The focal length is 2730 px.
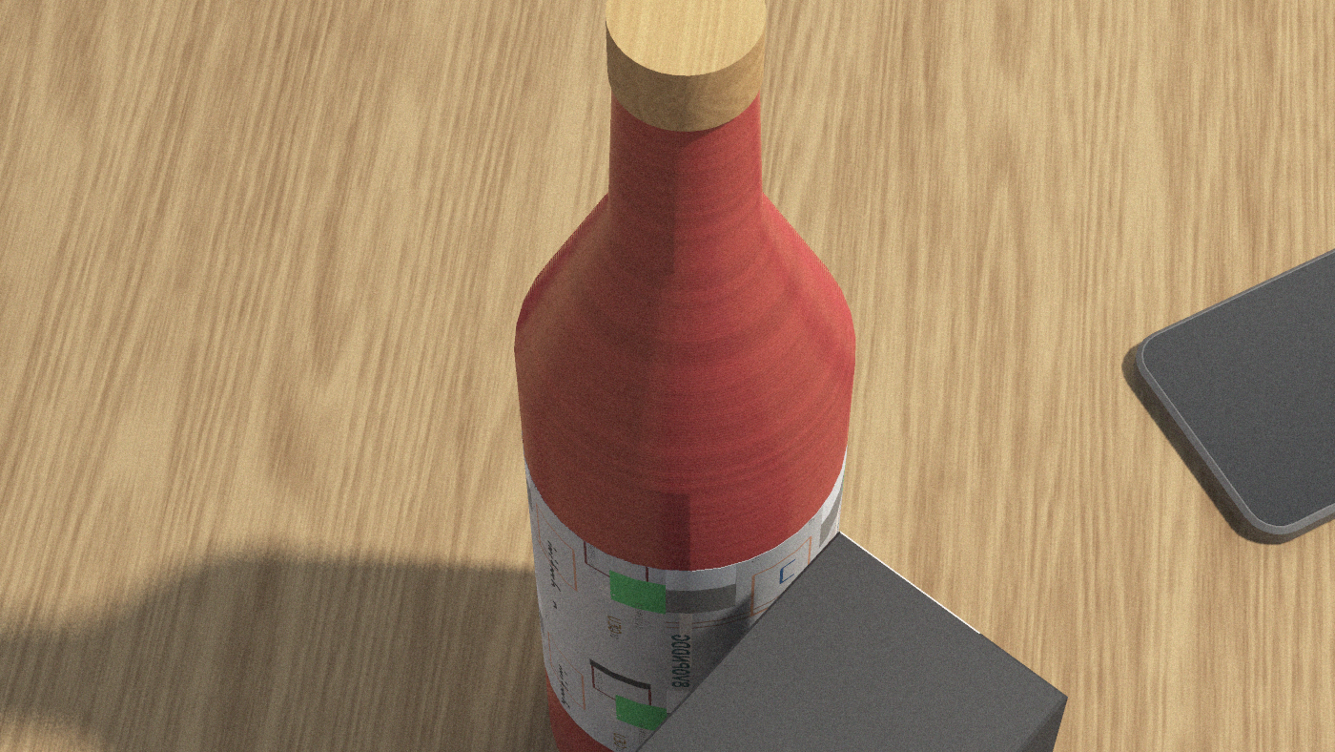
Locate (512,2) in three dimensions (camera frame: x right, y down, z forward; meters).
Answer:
(-0.051, -0.123, 0.897)

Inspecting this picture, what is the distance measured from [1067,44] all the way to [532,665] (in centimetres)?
27.9

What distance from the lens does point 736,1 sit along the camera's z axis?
51.0 cm

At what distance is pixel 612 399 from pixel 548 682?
0.17m

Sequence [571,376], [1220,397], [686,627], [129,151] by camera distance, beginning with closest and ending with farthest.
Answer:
[571,376], [686,627], [1220,397], [129,151]

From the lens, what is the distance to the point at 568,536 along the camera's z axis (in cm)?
62.6

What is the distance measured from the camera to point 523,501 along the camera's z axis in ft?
2.62

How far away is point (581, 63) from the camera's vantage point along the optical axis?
2.898ft

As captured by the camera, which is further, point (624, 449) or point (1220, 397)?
point (1220, 397)

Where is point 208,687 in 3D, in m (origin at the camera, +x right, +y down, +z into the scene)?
(-0.129, 0.087, 0.767)

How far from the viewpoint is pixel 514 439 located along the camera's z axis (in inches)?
31.86

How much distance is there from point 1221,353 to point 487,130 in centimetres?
24.0

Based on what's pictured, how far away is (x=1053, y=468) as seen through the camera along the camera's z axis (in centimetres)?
80.3

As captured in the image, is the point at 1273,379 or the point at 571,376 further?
the point at 1273,379

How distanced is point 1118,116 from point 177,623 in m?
0.34

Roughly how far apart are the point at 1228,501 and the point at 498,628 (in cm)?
21.5

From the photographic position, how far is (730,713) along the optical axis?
584mm

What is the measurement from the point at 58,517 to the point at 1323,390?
0.37m

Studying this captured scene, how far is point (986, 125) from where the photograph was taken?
86.9 centimetres

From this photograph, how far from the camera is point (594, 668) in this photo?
0.68 m

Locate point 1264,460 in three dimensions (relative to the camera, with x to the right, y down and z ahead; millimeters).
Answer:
(174, 25, 795)

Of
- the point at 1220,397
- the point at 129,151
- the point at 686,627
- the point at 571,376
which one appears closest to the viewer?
the point at 571,376

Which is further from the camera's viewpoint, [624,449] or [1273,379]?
[1273,379]
